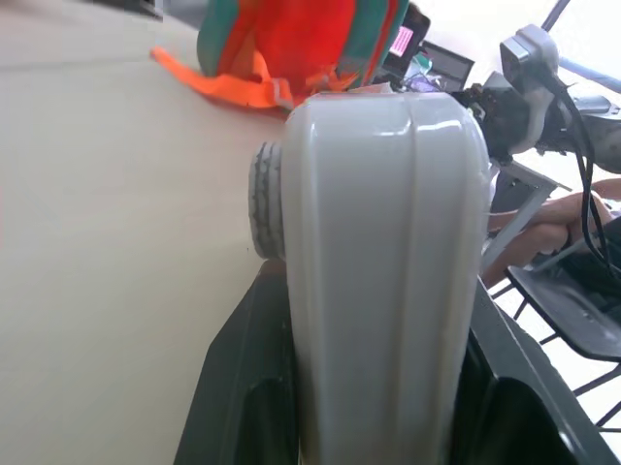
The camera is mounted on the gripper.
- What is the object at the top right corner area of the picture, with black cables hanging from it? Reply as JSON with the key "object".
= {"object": "robot arm"}
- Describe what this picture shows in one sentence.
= A black gripper holds a glossy white plastic object with a ridged cap over a pale tabletop, with an orange and teal item behind it and a robot arm and a person's bare legs or arms at the right.
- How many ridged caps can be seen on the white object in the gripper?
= There is one ridged cap on the white object.
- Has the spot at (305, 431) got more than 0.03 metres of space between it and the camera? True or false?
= true
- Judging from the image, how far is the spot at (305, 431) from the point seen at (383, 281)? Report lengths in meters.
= 0.029
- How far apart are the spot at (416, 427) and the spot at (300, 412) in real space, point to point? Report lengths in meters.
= 0.019
